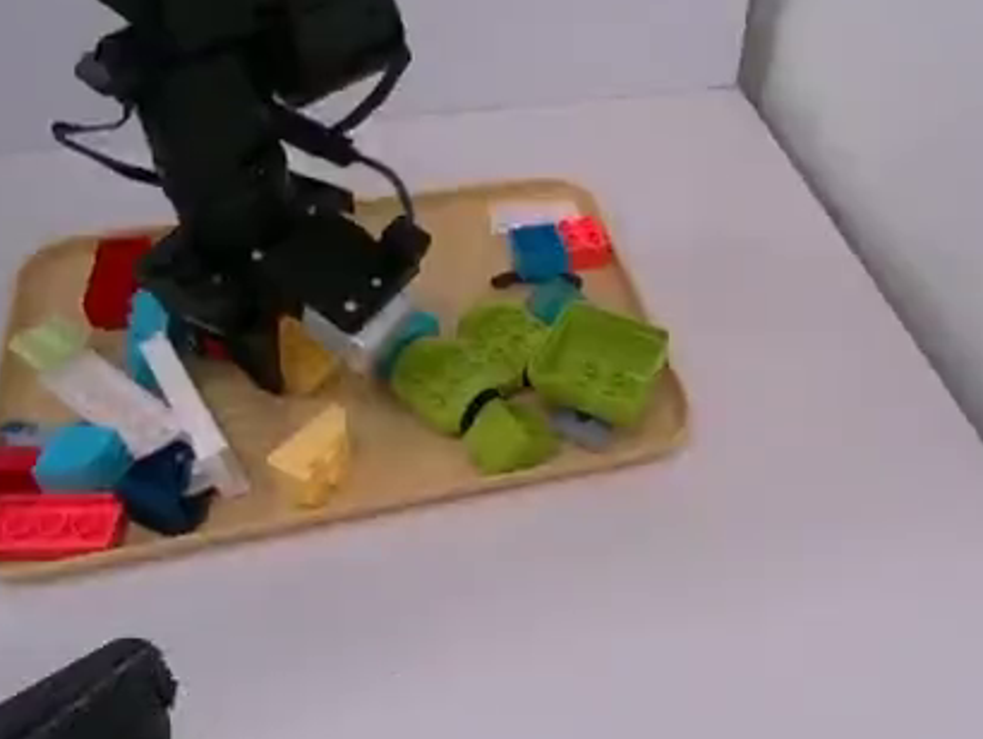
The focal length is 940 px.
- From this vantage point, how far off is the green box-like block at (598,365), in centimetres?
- Around 53.5 centimetres
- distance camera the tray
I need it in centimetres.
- Around 51.4 centimetres
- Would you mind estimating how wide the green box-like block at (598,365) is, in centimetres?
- Around 6.5 centimetres
